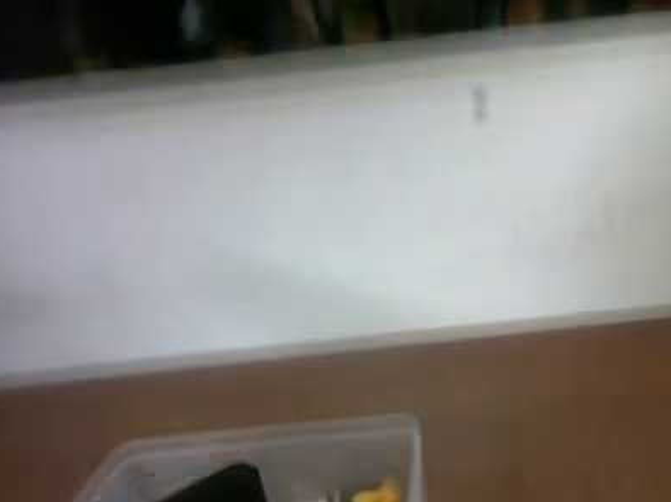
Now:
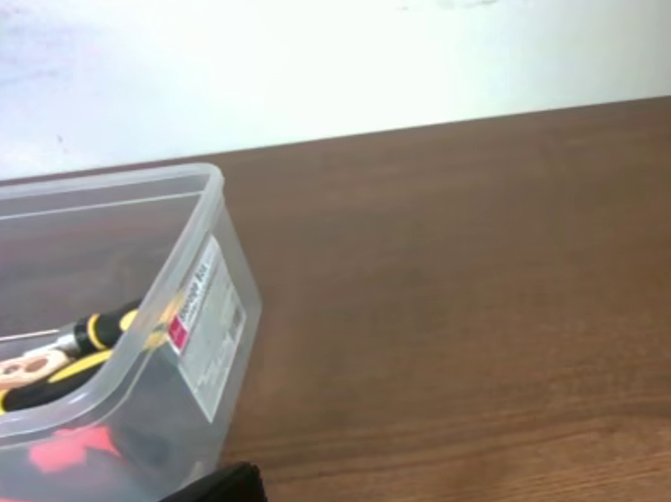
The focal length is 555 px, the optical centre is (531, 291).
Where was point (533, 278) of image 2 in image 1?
[594, 473]
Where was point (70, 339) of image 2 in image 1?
out of view
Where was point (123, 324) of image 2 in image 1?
[356, 501]
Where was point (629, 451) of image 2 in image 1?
out of view
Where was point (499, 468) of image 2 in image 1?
out of view
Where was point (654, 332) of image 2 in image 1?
out of view
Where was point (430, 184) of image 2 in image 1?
[524, 379]
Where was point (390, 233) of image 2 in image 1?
[500, 424]
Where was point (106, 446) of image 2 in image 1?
out of view
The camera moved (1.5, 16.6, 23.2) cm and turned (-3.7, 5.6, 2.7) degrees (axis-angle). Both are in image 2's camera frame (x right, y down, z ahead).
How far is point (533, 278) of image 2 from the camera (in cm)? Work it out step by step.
Same point in image 1: (594, 473)
Lens distortion: small
With the camera's turn undone = (594, 473) rotated by (3.7, -5.6, -2.7) degrees = (546, 431)
Shift in y = 431 - 278 = 153 px
Pixels from centre = 431 - 291 = 140 px
Depth = (focal length * move down - pixels from centre * move ahead) / shift = (555 * 16.6 - 140 * 23.2) / 153 = (9213 - 3248) / 153 = 5965 / 153 = 39.0 cm
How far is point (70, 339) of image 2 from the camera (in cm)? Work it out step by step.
Same point in image 1: out of view, so can't triangulate
Estimated depth: about 33.1 cm
